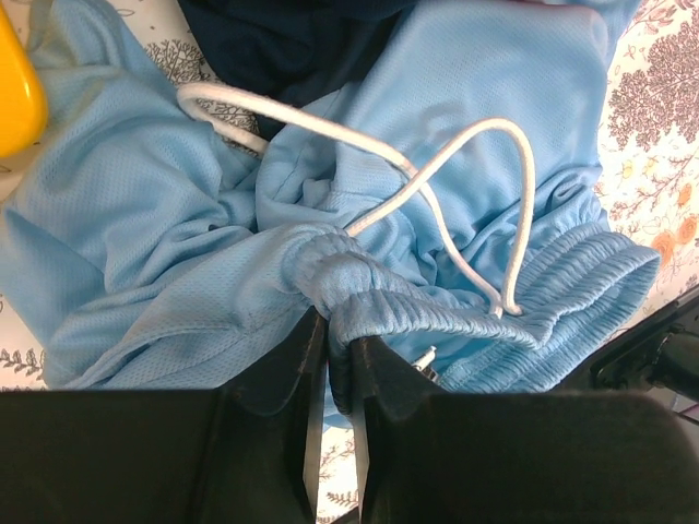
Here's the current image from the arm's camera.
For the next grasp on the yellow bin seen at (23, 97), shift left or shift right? To center on the yellow bin, the arm must translate left.
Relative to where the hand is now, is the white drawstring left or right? In this image, the white drawstring sits on the gripper's left.
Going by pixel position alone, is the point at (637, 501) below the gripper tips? Yes.
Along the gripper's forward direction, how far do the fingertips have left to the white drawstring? The fingertips would come level with the white drawstring after a forward move of 2.7 inches.
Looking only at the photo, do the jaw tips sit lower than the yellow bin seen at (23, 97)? Yes.
